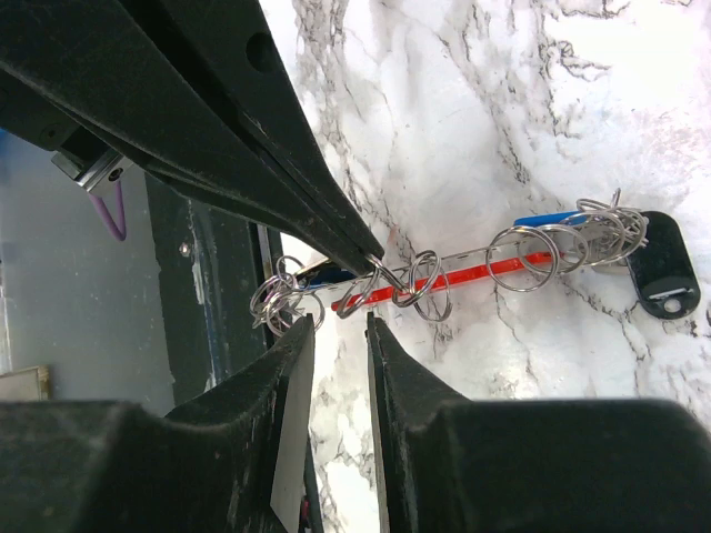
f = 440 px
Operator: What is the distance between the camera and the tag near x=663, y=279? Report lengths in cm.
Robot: About 18.3 cm from the camera.
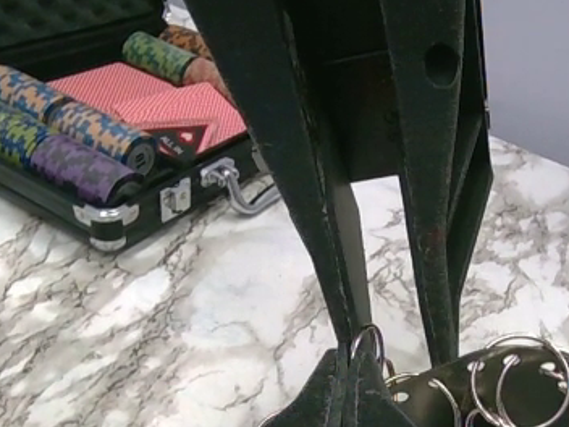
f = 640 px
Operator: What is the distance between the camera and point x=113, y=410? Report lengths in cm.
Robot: About 33.2 cm from the camera.
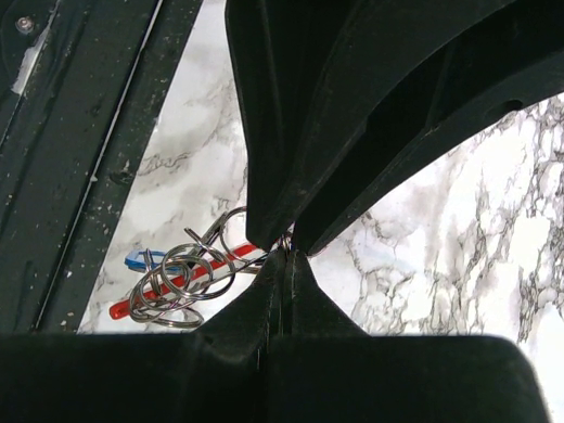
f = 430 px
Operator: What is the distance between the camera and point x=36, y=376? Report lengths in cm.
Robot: About 3.4 cm from the camera.
